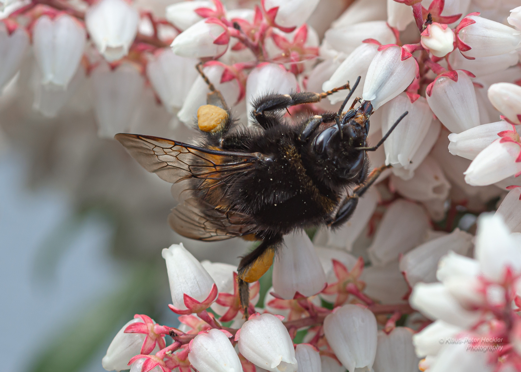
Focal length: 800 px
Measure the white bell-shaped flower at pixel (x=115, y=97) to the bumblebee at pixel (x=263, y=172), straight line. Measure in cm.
I get 2.6 cm.
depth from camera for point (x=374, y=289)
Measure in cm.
Roughly 7.6 cm from the viewpoint.
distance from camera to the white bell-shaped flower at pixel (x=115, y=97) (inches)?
The camera is 3.2 in from the white bell-shaped flower at pixel (x=115, y=97).
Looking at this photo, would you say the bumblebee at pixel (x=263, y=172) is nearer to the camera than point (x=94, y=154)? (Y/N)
Y
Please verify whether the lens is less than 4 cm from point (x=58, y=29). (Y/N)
N
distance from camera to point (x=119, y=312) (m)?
Roughly 0.095 m.
